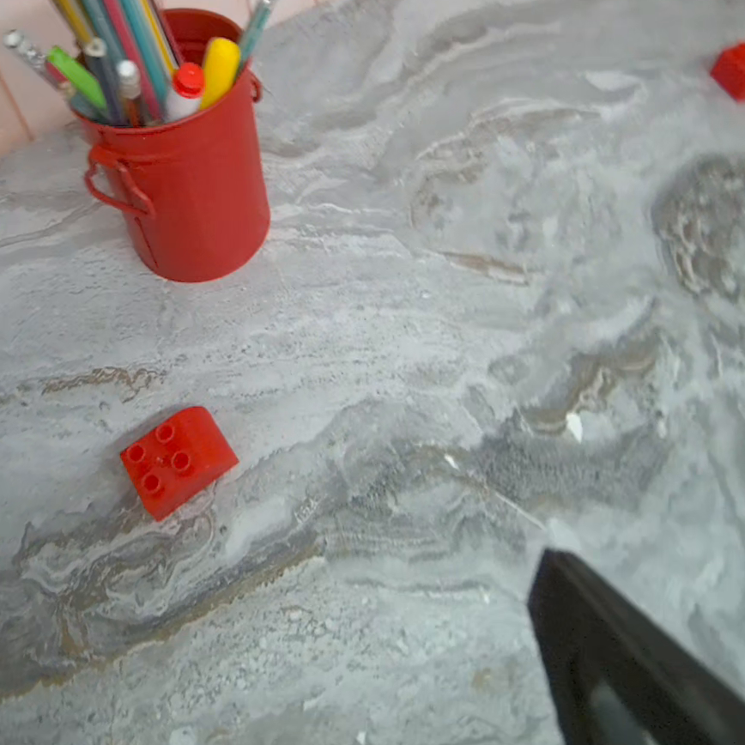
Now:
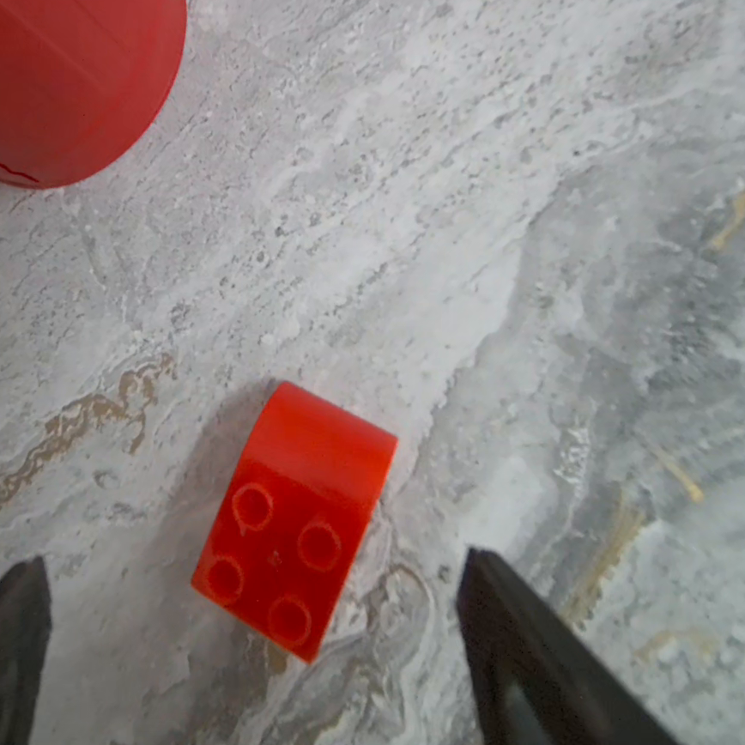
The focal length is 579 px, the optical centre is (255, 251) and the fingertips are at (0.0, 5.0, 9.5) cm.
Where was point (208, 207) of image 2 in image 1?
[221, 323]
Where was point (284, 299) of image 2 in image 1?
[228, 379]
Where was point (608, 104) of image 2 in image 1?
[401, 381]
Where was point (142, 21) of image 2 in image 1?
[238, 237]
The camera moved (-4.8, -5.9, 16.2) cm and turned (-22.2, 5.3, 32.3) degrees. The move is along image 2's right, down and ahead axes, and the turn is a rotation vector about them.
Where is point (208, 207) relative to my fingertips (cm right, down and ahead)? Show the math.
In image 1: (221, 323)
Lens distortion: small, but non-square pixels can throw off triangulation
Depth ≈ 16.5 cm
Right of the camera = (x - centre x) × depth / focal length = (208 - 255) × 16.5 / 579 = -1.3 cm
Down from the camera = (y - centre y) × depth / focal length = (207 - 251) × 16.5 / 579 = -1.3 cm
From the fingertips = (right, down, depth) - fingertips = (-1.3, -1.3, 16.5) - (0.0, 5.0, 9.5) = (-1.3, -6.3, 7.0) cm
Would closing now pinch that exact spot? no
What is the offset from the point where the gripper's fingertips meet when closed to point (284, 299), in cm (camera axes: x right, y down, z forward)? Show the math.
In image 1: (228, 379)
Lens distortion: small, but non-square pixels can throw off triangulation
Depth ≈ 15.5 cm
Right of the camera = (x - centre x) × depth / focal length = (284 - 255) × 15.5 / 579 = 0.8 cm
Down from the camera = (y - centre y) × depth / focal length = (299 - 251) × 15.5 / 579 = 1.3 cm
From the fingertips = (right, down, depth) - fingertips = (0.8, 1.3, 15.5) - (0.0, 5.0, 9.5) = (0.8, -3.7, 6.0) cm
Would closing now pinch that exact spot? no
